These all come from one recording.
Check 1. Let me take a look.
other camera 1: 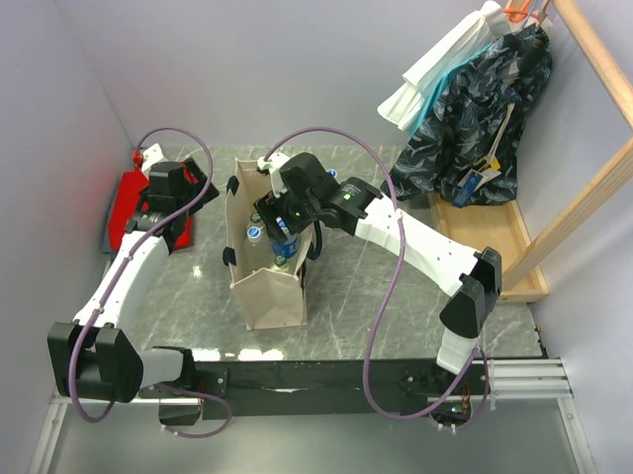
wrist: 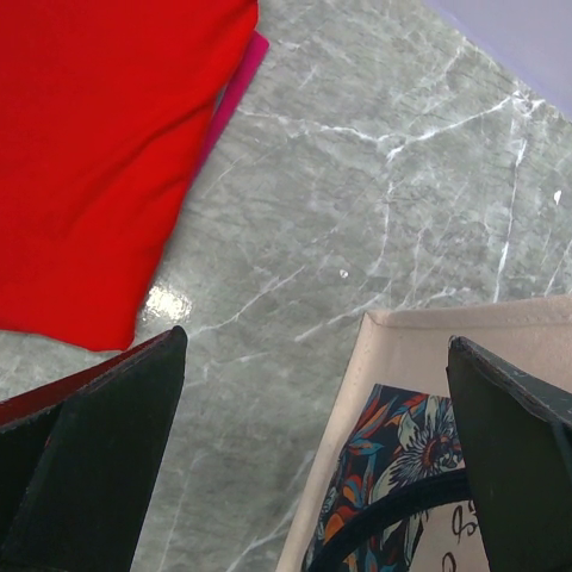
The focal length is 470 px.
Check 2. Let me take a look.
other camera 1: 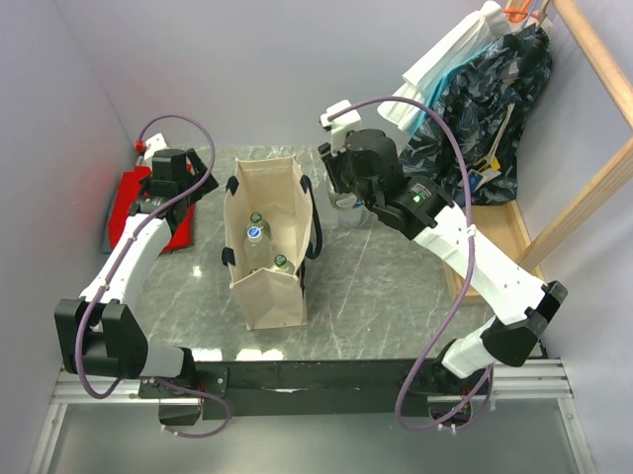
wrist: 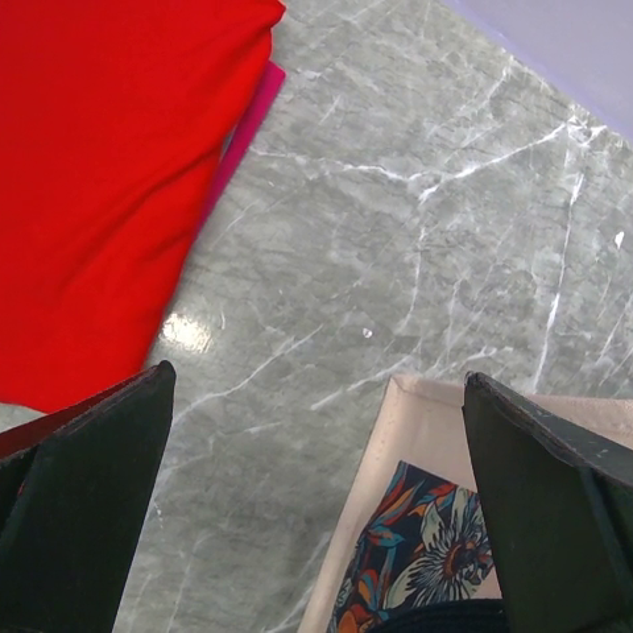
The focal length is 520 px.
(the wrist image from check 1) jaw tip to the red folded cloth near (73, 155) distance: 8.3 in.
